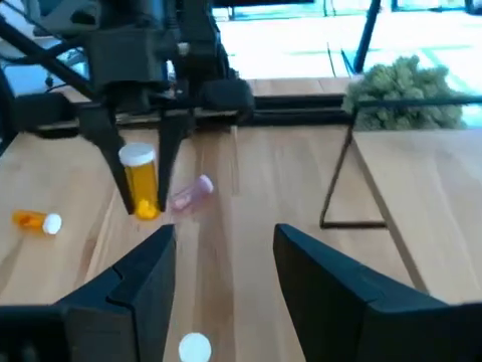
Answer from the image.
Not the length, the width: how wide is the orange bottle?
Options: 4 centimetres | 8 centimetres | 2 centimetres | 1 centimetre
2 centimetres
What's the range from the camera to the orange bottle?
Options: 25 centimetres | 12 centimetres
25 centimetres
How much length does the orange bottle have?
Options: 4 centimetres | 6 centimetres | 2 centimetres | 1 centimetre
6 centimetres
